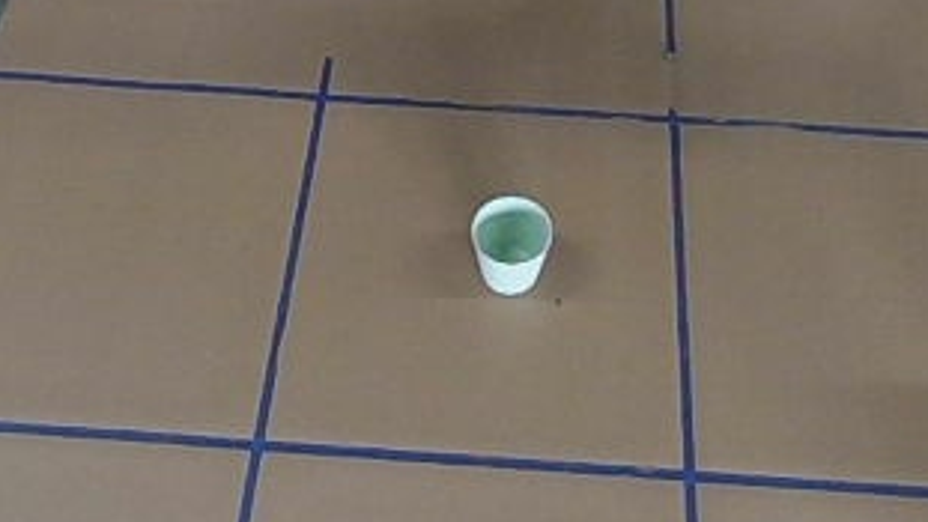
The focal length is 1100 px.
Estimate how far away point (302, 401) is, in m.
1.05
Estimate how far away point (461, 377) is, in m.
1.06
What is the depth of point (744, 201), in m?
1.18
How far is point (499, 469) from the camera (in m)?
1.01
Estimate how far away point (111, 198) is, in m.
1.17
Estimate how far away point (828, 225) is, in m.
1.16
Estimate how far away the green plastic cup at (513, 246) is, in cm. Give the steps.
Opposite edges: (513, 195), (513, 296)
Actual size ≈ 10.2 cm
Size in pixels = 296 − 195 = 101 px
Distance = focal length × actual size ÷ size in pixels = 1100 × 10.2 ÷ 101 = 111.1 cm
